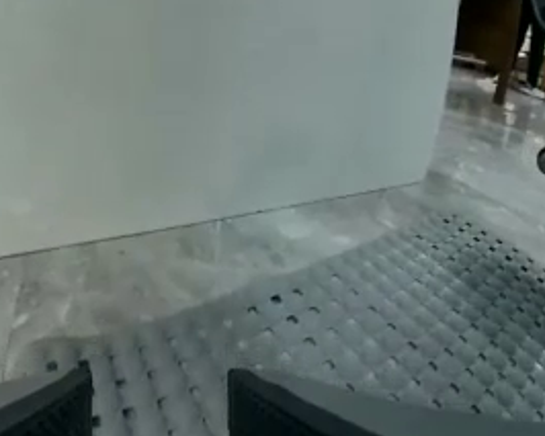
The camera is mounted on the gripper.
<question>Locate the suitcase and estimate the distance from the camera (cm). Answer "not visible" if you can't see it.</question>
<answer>not visible</answer>
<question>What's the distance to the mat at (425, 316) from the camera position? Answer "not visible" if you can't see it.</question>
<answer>Maybe 32.1 centimetres.</answer>
